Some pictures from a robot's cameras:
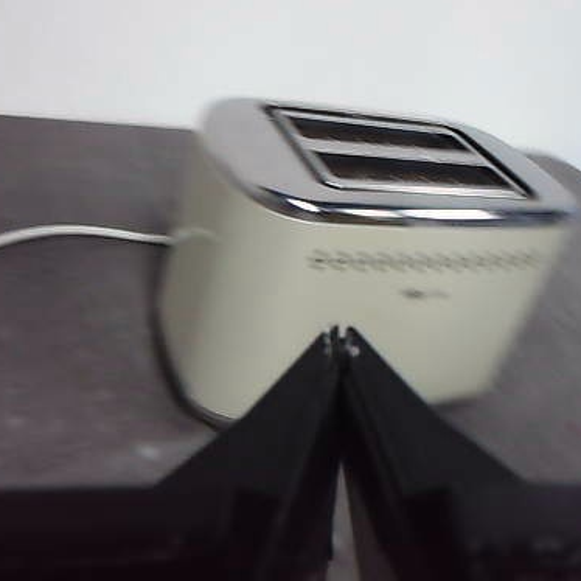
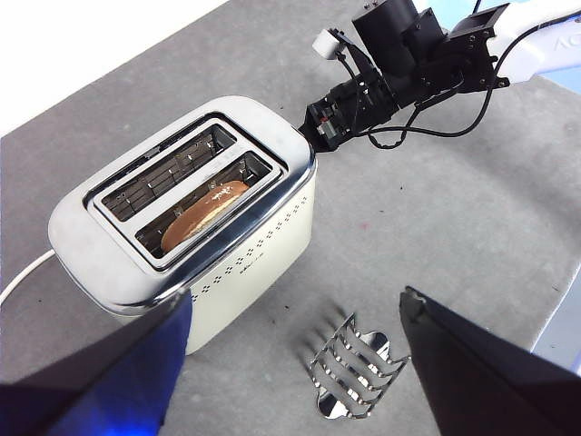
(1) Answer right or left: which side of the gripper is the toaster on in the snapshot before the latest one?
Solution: Right
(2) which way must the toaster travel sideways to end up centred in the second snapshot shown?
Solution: Right
